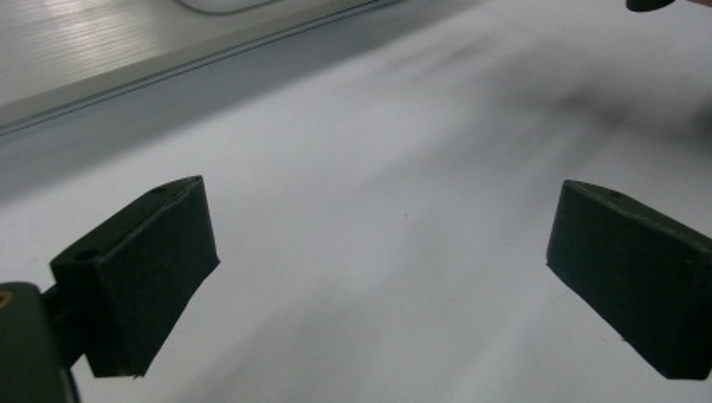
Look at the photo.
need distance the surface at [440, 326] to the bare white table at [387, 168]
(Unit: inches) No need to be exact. 3 inches
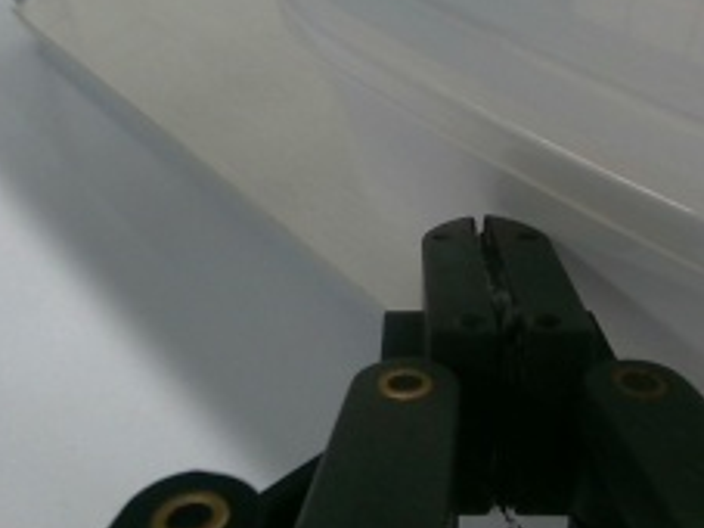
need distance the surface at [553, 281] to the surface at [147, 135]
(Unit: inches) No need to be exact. 7 inches
